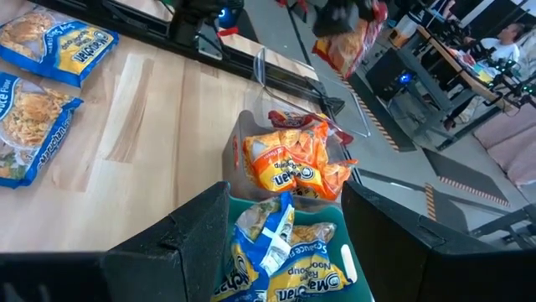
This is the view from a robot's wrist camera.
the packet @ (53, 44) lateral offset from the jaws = Left: 29.7 centimeters.
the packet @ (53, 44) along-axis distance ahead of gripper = 29.2 centimeters.
